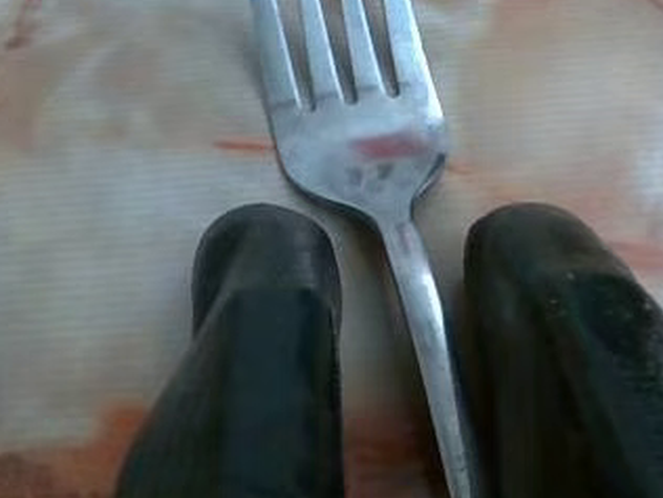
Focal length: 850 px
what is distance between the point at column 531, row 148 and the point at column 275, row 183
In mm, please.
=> 37 mm
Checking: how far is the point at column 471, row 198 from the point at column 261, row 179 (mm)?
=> 29 mm
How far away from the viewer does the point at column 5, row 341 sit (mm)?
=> 107 mm
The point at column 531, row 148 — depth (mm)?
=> 123 mm
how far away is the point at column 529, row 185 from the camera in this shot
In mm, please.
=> 120 mm
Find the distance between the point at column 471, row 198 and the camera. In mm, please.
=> 118 mm
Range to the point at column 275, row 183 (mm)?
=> 120 mm
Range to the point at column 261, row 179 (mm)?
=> 120 mm
